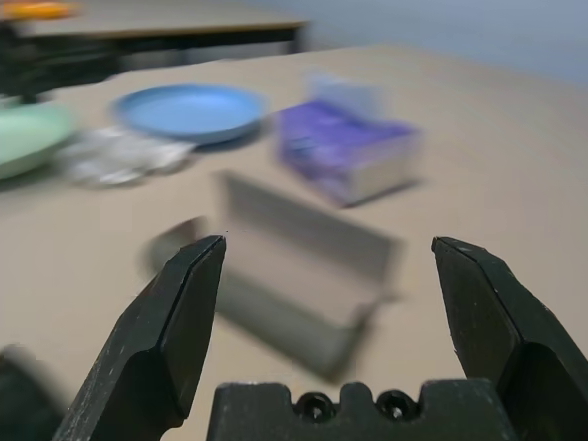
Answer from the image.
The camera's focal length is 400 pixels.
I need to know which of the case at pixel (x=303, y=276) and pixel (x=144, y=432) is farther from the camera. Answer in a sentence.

Of the case at pixel (x=303, y=276) and pixel (x=144, y=432), the camera is farther from the case at pixel (x=303, y=276).

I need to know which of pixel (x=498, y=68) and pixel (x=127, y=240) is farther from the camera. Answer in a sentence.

Of pixel (x=498, y=68) and pixel (x=127, y=240), the camera is farther from pixel (x=498, y=68).

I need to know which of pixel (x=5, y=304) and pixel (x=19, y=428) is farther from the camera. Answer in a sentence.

Of pixel (x=5, y=304) and pixel (x=19, y=428), the camera is farther from pixel (x=5, y=304).

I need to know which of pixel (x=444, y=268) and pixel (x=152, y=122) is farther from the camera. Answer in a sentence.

Of pixel (x=444, y=268) and pixel (x=152, y=122), the camera is farther from pixel (x=152, y=122).

